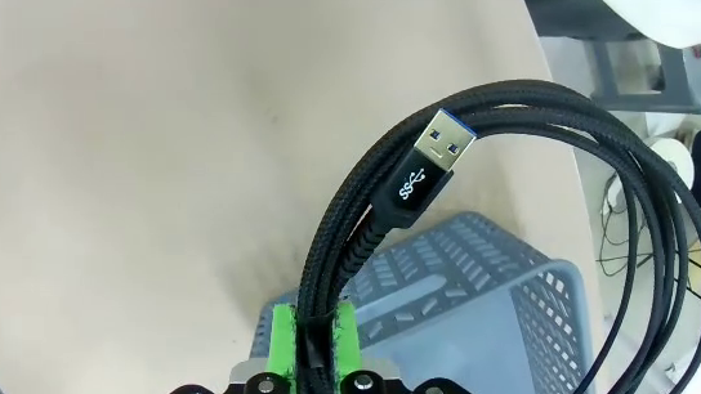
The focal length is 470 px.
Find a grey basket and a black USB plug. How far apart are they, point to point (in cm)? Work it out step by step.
Grey basket: at (463, 283), depth ≈ 25.3 cm
Black USB plug: at (423, 170), depth ≈ 11.4 cm
Offset across the image ≈ 8.0 cm
Depth offset = 25.3 - 11.4 = 13.9 cm
Total distance = sqrt(offset across the image^2 + depth offset^2) = sqrt(8.0^2 + 13.9^2) = 16.0 cm
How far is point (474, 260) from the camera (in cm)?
27.2
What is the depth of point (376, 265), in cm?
33.0
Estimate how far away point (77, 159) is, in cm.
32.3
